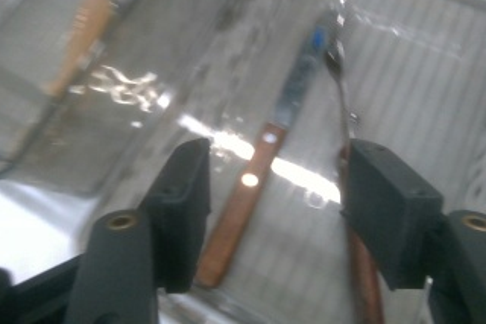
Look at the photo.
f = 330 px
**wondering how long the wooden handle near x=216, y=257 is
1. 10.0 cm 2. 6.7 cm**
1

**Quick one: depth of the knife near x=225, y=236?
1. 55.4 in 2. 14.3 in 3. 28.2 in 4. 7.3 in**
4

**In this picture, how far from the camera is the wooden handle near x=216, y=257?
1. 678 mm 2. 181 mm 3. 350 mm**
2

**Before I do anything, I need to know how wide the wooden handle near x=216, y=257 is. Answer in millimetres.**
15 mm

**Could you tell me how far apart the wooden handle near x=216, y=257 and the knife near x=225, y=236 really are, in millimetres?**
12 mm

